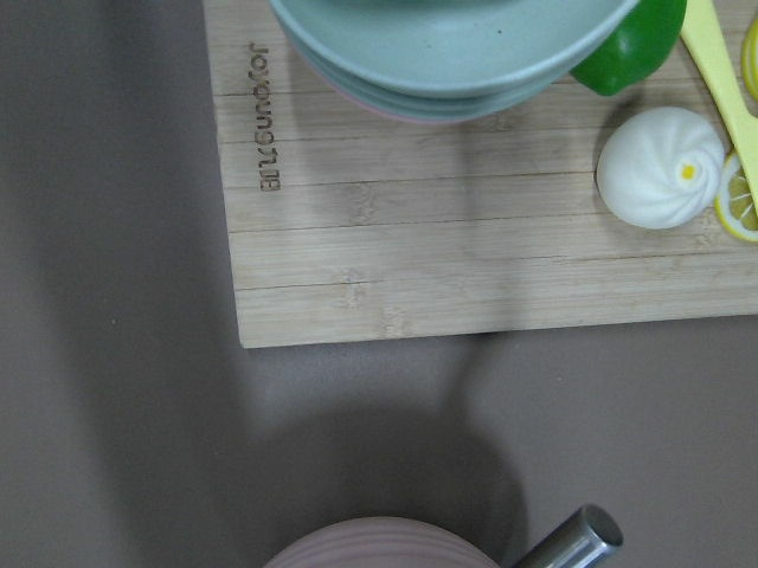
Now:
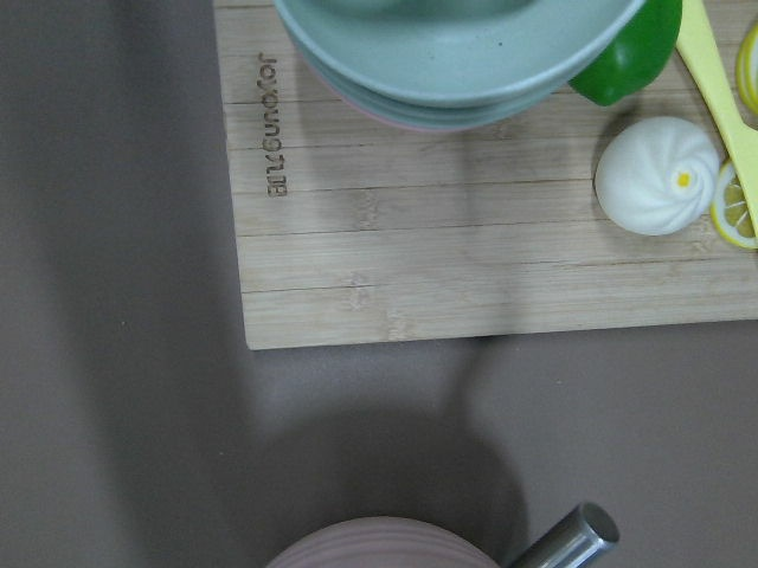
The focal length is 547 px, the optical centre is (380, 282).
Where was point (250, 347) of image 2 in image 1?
[244, 345]
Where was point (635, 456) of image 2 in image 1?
[637, 453]
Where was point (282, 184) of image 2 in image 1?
[275, 178]
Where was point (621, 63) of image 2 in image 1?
[624, 52]
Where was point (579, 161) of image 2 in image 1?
[581, 153]
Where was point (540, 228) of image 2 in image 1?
[540, 223]
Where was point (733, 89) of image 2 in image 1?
[739, 78]
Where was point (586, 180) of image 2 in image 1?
[588, 172]
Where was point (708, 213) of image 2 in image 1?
[713, 206]
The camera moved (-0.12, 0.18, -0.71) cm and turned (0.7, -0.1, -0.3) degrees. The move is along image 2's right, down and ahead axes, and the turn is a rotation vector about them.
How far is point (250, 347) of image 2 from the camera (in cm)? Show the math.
In image 1: (244, 345)
Lens distortion: small
Corrected for the turn = (244, 345) rotated by (-0.7, 0.1, 0.3) degrees = (244, 351)
Parallax in x = 244 − 250 = -6 px, too small to triangulate
Depth ≈ 30.3 cm
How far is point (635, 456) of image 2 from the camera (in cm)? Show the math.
In image 1: (637, 453)
Lens distortion: small
Corrected for the turn = (637, 453) rotated by (-0.7, 0.1, 0.3) degrees = (638, 462)
Parallax in y = 462 − 456 = 6 px, too small to triangulate
Depth ≈ 34.9 cm
